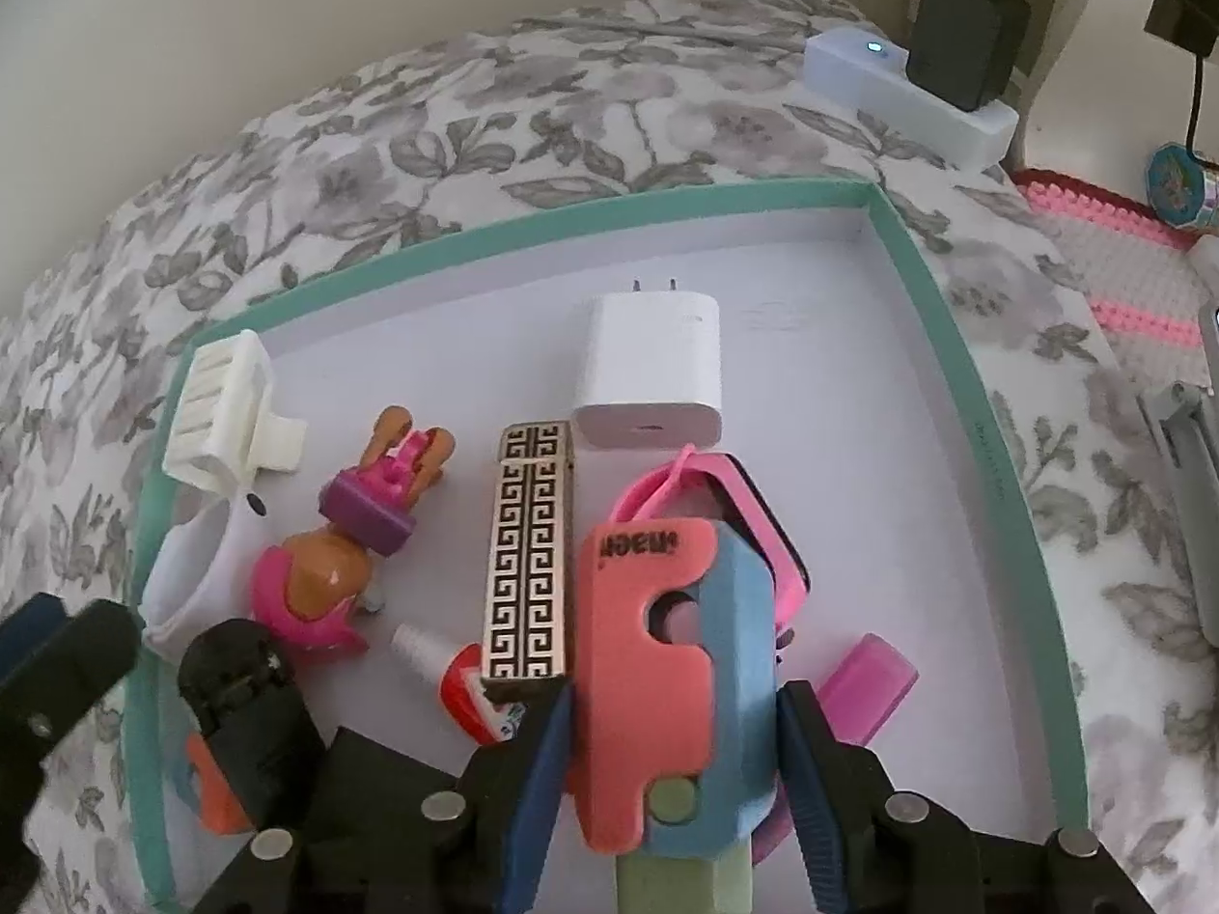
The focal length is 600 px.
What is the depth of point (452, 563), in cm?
17.7
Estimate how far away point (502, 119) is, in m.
0.254
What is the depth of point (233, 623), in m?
0.125
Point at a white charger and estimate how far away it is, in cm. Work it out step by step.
Pixel: (653, 347)
Edge pixels: (584, 365), (720, 365)
Size in pixels = 720 - 584 = 136 px
Actual size ~ 3.9 cm
Distance = focal length * actual size / size in pixels = 600 * 3.9 / 136 = 17.2 cm
